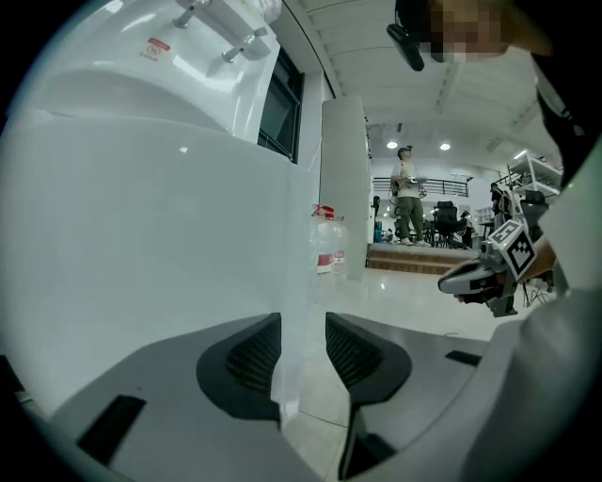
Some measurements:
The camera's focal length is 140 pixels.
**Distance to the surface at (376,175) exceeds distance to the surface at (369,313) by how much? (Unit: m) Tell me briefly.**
By about 3.90 m.

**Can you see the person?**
yes

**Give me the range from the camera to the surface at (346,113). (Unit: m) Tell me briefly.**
Close to 1.09 m.

